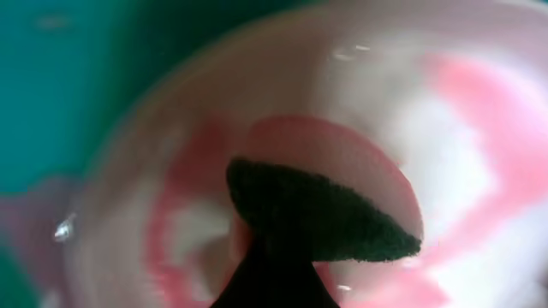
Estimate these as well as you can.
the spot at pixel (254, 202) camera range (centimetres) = 8.7
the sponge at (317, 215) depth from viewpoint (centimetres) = 8.6
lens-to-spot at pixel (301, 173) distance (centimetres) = 8.5
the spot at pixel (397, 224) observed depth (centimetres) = 9.9
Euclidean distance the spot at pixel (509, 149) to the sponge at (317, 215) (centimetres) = 6.9
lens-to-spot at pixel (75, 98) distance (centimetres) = 9.3
